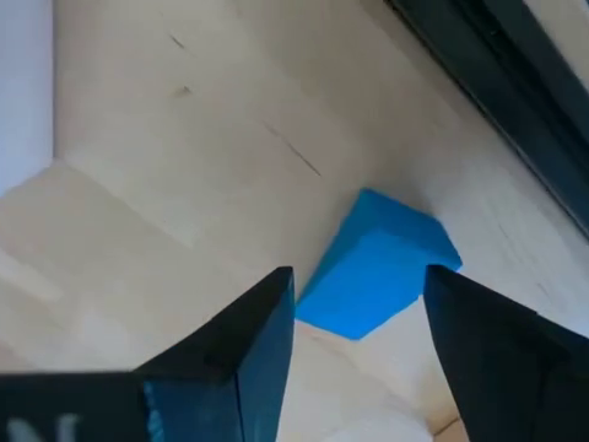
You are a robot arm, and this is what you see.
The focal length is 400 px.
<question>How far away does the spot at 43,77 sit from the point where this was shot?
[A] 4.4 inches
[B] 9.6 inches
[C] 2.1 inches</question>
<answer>A</answer>
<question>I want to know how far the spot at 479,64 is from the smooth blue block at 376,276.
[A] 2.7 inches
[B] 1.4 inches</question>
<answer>A</answer>
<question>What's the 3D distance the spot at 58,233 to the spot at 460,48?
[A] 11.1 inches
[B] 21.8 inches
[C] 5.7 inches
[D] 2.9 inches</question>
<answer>C</answer>
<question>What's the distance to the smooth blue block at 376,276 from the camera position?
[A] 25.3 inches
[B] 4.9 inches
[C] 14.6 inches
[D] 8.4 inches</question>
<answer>B</answer>
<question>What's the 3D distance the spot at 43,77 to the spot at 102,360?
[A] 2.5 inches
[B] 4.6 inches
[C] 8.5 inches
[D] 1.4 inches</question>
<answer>B</answer>
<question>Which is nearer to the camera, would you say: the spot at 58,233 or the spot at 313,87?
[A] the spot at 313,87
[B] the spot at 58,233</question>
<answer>A</answer>
